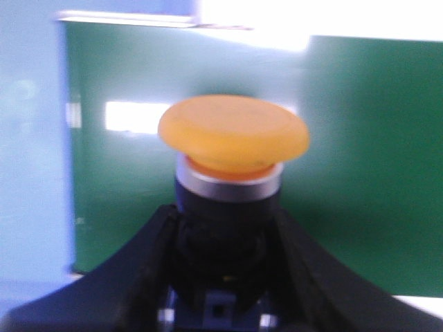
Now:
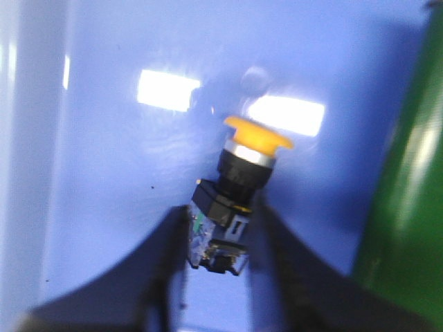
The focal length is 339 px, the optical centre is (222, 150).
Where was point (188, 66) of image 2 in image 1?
out of view
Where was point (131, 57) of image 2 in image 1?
out of view
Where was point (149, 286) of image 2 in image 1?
on the gripper
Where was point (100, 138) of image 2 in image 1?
out of view
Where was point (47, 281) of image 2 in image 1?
out of view
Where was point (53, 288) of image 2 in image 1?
out of view
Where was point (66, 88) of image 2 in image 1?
out of view
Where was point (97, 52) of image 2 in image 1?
out of view
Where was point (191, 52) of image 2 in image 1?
out of view
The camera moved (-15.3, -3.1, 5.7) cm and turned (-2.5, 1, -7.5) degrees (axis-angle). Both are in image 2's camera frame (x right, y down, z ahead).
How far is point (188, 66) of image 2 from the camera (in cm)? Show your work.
Match in image 1: out of view, so can't triangulate
Depth ≈ 19.9 cm
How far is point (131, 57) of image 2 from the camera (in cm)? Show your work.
Match in image 1: out of view, so can't triangulate
Depth ≈ 19.9 cm
